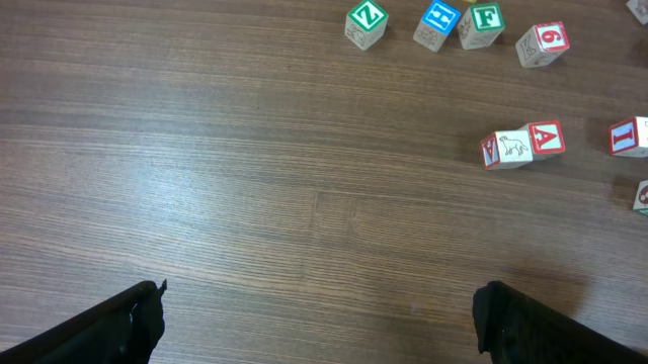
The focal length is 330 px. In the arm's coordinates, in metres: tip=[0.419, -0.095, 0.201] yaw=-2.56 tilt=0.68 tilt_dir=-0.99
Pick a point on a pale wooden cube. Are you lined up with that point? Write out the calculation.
Pale wooden cube: pixel (507, 153)
Spot straight below the gripper: (322, 270)
Gap right in the image ≈ 0.162 m
Gap up in the image ≈ 0.103 m
Image right, in the arm's axes = (cos(yaw), sin(yaw)) = (cos(-2.56), sin(-2.56)) = (-0.836, -0.549)
Image up, in the arm's axes = (-sin(yaw), cos(yaw)) = (0.549, -0.836)
Move = gap right × image right + gap up × image up = 0.162 × (-0.836, -0.549) + 0.103 × (0.549, -0.836) = (-0.079, -0.175) m
Goal = tip + move = (0.419, -0.095) + (-0.079, -0.175) = (0.340, -0.270) m
Length of the move = √((-0.079)² + (-0.175)²) = 0.192 m
Lined up (within 0.02 m)? 0.192 ≥ 0.02, so no
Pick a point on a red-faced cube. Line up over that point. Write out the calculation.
Red-faced cube: pixel (629, 131)
Spot straight below the gripper: (322, 270)
Gap right in the image ≈ 0.280 m
Gap up in the image ≈ 0.127 m
Image right, in the arm's axes = (cos(yaw), sin(yaw)) = (cos(-2.56), sin(-2.56)) = (-0.836, -0.549)
Image up, in the arm's axes = (-sin(yaw), cos(yaw)) = (0.549, -0.836)
Move = gap right × image right + gap up × image up = 0.280 × (-0.836, -0.549) + 0.127 × (0.549, -0.836) = (-0.164, -0.260) m
Goal = tip + move = (0.419, -0.095) + (-0.164, -0.260) = (0.255, -0.355) m
Length of the move = √((-0.164)² + (-0.260)²) = 0.307 m
Lined up already (within 0.02 m)? 0.307 ≥ 0.02, so no
